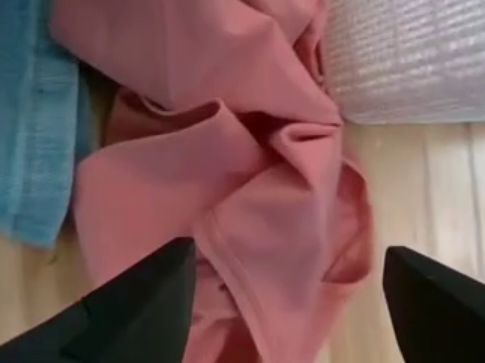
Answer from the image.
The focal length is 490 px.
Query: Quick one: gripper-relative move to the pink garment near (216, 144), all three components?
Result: 2.0 centimetres to the left, then 1.5 centimetres up, then 5.3 centimetres forward
